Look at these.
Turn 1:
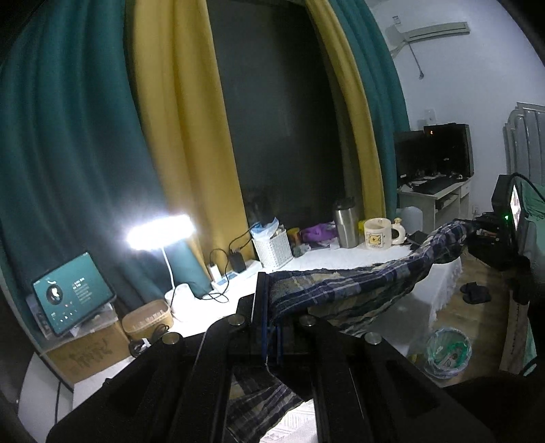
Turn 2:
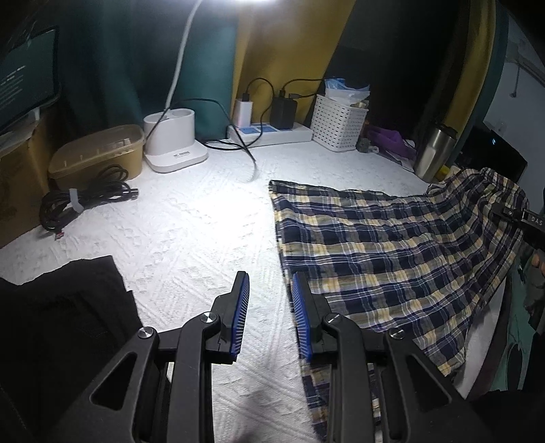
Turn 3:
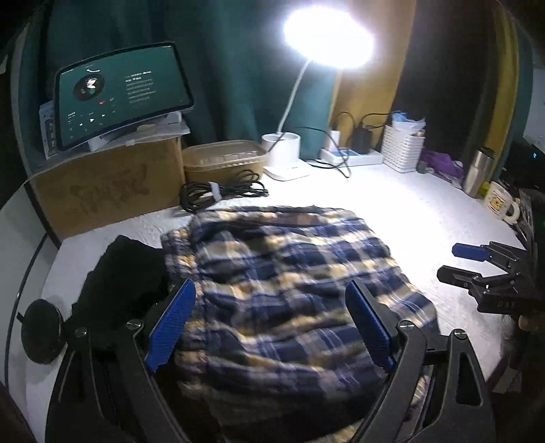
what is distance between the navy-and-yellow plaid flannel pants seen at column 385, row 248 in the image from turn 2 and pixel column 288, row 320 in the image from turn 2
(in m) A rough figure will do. 0.15 m
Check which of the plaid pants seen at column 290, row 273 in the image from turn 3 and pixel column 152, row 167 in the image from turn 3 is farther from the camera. pixel column 152, row 167 in the image from turn 3
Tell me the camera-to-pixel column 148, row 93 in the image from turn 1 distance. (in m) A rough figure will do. 0.40 m
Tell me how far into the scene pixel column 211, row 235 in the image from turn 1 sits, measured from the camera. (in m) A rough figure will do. 0.67 m
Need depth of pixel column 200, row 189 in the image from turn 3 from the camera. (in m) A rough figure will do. 0.31 m
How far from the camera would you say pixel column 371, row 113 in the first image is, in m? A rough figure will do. 0.85 m
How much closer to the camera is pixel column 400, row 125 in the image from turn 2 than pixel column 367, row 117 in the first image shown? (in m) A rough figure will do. 0.17 m
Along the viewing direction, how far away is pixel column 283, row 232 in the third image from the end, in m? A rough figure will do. 0.72 m
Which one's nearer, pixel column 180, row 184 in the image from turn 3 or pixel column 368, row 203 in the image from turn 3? pixel column 180, row 184 in the image from turn 3
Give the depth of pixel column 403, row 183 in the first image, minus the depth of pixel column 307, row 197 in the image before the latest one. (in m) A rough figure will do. 0.95 m
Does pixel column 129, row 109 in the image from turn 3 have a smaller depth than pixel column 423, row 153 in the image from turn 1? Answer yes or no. yes
